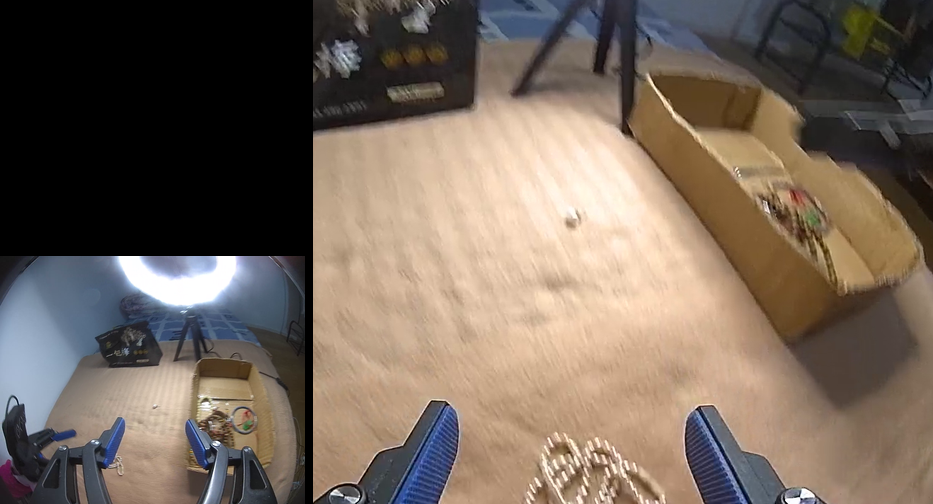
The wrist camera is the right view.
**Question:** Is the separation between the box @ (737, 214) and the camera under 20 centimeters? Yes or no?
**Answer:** no

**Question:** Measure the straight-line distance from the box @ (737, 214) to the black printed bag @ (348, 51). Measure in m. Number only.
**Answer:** 0.339

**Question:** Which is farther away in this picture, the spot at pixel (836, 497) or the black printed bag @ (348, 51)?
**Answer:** black printed bag @ (348, 51)

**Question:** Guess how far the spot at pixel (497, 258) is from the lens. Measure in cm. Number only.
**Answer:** 26.8

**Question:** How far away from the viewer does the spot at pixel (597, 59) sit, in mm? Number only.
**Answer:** 487

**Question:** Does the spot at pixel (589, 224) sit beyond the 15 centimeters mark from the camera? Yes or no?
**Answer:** yes

